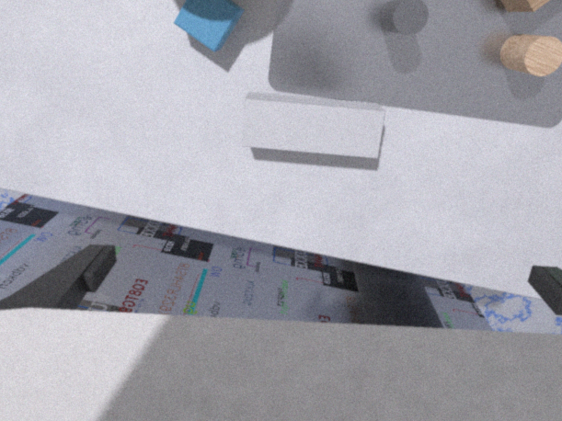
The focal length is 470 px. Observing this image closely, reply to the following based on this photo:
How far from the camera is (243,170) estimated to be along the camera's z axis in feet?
1.299

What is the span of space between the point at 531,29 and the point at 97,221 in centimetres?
64.4

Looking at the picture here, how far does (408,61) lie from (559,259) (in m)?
0.228

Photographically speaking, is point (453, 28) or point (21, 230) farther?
point (21, 230)

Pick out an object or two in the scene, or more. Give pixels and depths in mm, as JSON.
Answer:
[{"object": "cube", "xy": [209, 17], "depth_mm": 319}, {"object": "cylinder", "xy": [404, 16], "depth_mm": 295}, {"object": "block", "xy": [313, 125], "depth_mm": 343}]

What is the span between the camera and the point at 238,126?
381 millimetres

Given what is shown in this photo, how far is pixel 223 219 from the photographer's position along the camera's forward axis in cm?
41.4

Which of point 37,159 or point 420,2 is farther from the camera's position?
point 37,159

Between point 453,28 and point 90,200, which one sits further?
point 90,200

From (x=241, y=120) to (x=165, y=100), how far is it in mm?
63

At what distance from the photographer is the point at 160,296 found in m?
0.605

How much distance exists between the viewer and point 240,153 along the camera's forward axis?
0.390 metres

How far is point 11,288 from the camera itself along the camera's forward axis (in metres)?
0.556

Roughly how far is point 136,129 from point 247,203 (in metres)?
0.111

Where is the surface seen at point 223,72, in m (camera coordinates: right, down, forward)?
(-0.045, -0.108, 0.365)

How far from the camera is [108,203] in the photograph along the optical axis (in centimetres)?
41.1

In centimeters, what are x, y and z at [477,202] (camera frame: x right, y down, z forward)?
(16.8, -0.7, 40.2)

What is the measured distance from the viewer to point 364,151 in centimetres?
34.9
